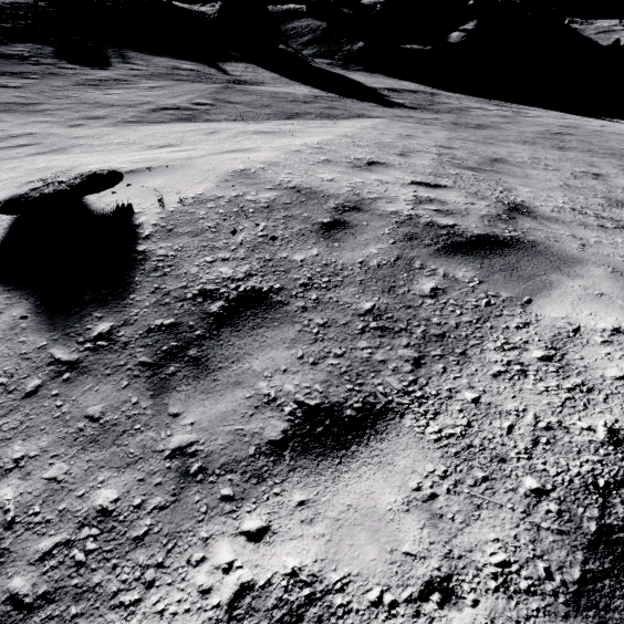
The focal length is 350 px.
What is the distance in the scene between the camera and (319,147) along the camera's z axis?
5.80 metres

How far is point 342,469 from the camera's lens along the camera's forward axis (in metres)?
1.67

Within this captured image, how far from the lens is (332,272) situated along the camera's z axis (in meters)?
2.81

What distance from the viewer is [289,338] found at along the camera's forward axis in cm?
228

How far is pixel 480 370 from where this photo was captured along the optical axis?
7.18 ft

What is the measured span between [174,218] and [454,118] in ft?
48.2

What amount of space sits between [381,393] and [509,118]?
18416 millimetres

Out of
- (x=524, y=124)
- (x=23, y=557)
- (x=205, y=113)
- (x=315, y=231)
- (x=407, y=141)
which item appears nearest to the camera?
(x=23, y=557)

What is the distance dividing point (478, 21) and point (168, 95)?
7558cm

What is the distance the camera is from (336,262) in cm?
291

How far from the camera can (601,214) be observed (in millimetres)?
5171

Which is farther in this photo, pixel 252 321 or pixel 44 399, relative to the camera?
pixel 252 321

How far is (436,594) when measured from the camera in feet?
4.15

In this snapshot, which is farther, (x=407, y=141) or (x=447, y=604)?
(x=407, y=141)

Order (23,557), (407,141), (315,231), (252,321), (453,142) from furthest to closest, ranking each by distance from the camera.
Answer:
1. (453,142)
2. (407,141)
3. (315,231)
4. (252,321)
5. (23,557)

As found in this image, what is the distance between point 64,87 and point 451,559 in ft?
55.6

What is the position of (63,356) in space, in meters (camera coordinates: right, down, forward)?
(-1.44, 0.26, 1.99)

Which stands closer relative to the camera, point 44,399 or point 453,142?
point 44,399

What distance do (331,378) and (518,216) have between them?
3485 mm

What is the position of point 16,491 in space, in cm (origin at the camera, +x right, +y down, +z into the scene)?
(-128, 78, 148)

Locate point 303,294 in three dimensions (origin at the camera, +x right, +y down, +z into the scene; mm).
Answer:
(-66, -127, 2586)

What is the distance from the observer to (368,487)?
62.9 inches

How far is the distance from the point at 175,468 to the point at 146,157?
5181 mm
